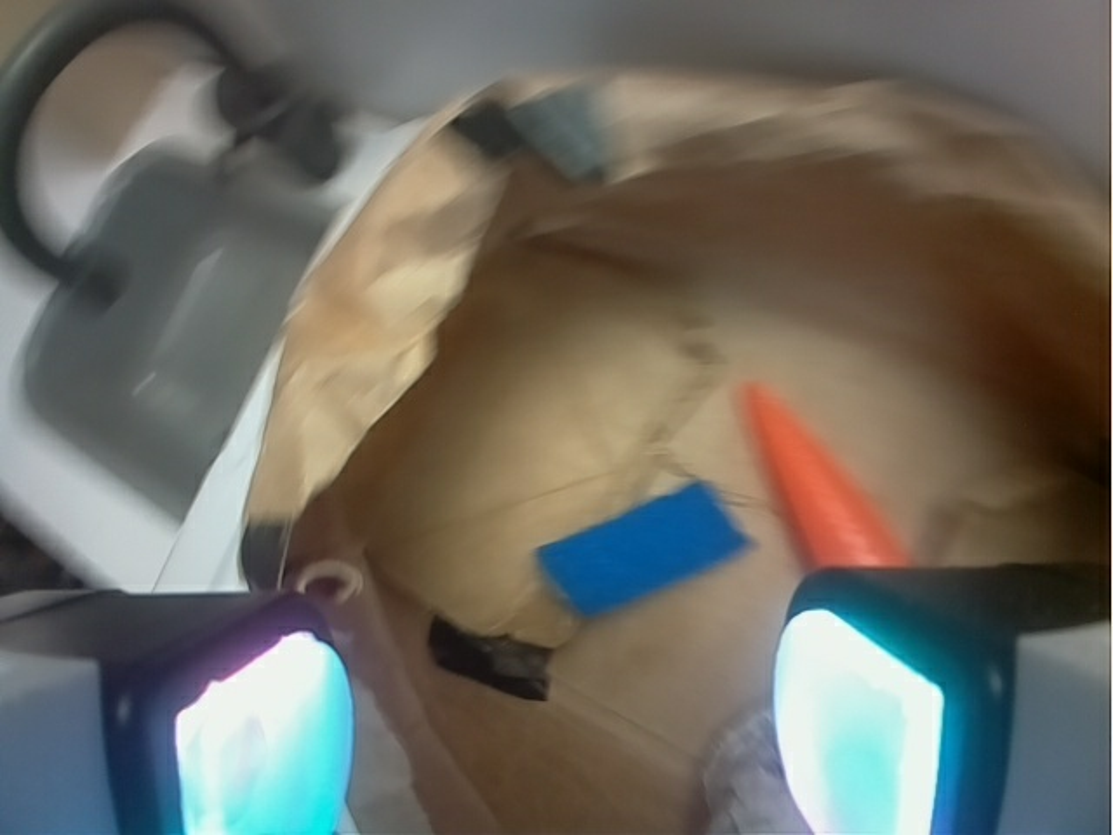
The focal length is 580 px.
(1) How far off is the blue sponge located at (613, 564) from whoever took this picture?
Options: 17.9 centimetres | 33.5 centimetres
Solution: 17.9 centimetres
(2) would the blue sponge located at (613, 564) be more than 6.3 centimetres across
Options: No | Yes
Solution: No
